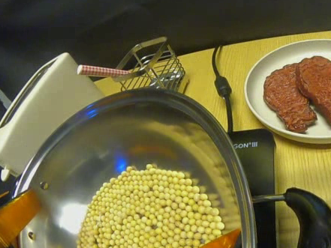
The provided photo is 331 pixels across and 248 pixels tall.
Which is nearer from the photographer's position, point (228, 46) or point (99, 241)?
point (99, 241)

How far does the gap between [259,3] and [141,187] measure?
0.399 m

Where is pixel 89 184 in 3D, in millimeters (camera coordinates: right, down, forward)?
(-94, 73, 266)

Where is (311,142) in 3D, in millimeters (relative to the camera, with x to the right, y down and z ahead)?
(154, 22, 221)

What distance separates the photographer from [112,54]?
547 millimetres

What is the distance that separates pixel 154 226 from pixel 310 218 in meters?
0.142

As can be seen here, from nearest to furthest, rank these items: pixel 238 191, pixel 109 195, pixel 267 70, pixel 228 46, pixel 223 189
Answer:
pixel 238 191 → pixel 223 189 → pixel 109 195 → pixel 267 70 → pixel 228 46

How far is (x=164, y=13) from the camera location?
45.3cm

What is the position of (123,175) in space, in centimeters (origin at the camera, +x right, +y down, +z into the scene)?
(-4.9, 5.9, 25.6)

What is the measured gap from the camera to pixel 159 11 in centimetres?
45.1

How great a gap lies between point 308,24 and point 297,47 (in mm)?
112

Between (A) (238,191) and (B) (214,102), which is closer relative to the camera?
(A) (238,191)

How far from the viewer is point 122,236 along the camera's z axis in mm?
207

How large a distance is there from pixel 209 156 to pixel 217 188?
2.9 cm

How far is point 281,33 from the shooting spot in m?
0.411

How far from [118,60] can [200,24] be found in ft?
0.719

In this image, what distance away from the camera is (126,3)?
1.492ft

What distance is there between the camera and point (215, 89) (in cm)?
37.8

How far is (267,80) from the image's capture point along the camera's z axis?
1.013 ft

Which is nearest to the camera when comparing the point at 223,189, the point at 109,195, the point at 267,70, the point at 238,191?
the point at 238,191

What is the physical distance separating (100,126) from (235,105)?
19.1 cm

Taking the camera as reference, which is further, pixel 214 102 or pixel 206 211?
pixel 214 102

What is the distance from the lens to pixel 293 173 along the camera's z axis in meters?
0.227
